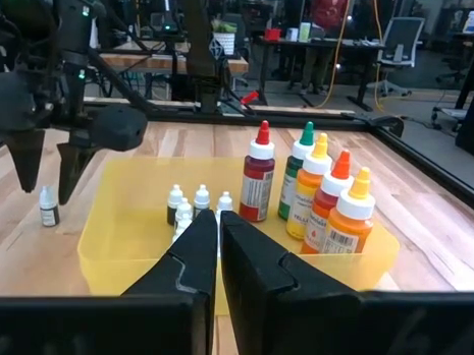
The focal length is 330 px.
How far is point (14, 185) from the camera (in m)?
0.46
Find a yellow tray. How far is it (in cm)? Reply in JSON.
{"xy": [124, 243], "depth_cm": 35.6}
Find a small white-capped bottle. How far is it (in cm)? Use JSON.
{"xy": [49, 214], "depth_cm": 37.0}
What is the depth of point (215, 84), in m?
0.72
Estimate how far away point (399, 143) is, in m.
0.65
